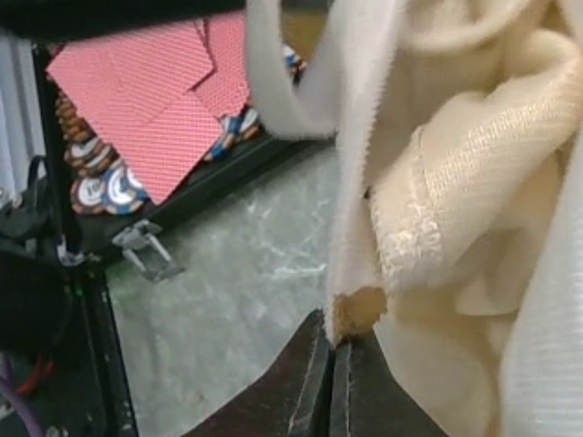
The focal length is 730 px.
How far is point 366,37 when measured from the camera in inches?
5.05

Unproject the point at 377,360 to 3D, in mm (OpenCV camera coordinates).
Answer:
(14, 22, 112)

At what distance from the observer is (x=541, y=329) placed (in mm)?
108

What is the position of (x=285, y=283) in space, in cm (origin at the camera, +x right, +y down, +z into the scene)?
(-0.3, 3.6, 40.8)

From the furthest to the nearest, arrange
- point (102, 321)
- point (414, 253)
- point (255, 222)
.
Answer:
point (102, 321) > point (255, 222) > point (414, 253)

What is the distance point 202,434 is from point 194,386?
347 millimetres

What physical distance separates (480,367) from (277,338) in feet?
0.892

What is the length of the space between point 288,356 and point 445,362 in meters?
0.037

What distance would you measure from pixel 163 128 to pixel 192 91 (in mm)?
29

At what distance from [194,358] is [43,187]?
0.575 ft

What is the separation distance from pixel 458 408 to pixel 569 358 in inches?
1.60

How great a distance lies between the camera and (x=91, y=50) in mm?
510

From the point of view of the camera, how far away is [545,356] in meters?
0.106

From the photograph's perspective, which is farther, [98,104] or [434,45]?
[98,104]

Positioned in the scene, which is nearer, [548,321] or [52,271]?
[548,321]

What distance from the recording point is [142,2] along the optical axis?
0.495 feet

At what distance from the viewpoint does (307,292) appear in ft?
1.308

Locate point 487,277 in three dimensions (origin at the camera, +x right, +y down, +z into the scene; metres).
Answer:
(0.037, 0.011, 0.133)

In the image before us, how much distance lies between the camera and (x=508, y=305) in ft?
0.429

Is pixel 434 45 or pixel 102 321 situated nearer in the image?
pixel 434 45

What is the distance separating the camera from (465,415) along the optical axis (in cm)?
13.7

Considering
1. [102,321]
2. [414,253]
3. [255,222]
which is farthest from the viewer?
[102,321]

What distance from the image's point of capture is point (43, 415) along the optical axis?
1.543ft
